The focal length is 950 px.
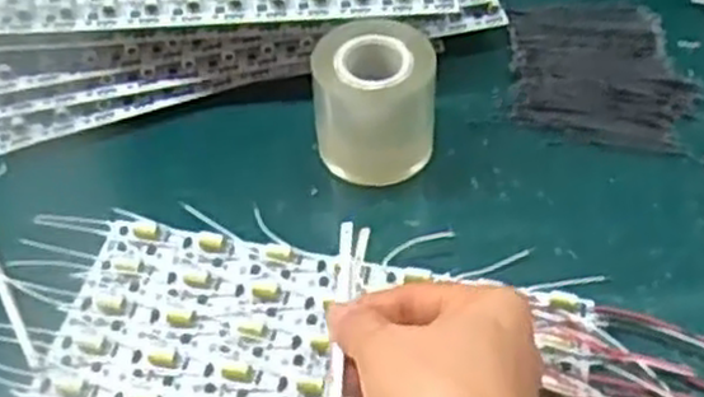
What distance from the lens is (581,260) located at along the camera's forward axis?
0.465 meters

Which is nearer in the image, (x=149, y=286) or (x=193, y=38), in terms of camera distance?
(x=149, y=286)

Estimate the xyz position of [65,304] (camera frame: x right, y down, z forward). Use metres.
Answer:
(-0.137, 0.051, 0.457)

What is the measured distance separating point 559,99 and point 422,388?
0.262 metres

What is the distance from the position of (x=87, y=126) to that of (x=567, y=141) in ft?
0.867

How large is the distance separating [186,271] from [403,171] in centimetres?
12.6

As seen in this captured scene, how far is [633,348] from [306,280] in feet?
0.516

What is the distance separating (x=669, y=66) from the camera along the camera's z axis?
0.542m

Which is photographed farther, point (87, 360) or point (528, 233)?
point (528, 233)

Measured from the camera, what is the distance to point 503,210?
49.2cm

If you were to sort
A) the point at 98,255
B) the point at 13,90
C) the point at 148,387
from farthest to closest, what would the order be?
the point at 13,90, the point at 98,255, the point at 148,387

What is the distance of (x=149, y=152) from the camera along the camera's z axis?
52.0cm

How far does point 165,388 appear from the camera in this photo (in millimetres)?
425

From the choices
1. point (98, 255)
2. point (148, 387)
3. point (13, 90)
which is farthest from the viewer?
point (13, 90)

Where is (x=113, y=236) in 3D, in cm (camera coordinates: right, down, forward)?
(-12.0, 1.9, 48.1)

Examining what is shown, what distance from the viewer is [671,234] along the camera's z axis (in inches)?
18.61

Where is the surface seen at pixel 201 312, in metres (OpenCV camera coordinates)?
(-0.071, 0.054, 0.452)

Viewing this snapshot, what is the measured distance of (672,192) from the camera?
489 millimetres

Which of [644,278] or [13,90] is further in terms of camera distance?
[13,90]

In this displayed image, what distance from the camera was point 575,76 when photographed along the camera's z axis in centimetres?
53.8

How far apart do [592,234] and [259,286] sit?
0.169m

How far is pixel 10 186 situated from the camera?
1.670ft

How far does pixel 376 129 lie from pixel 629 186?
137 millimetres
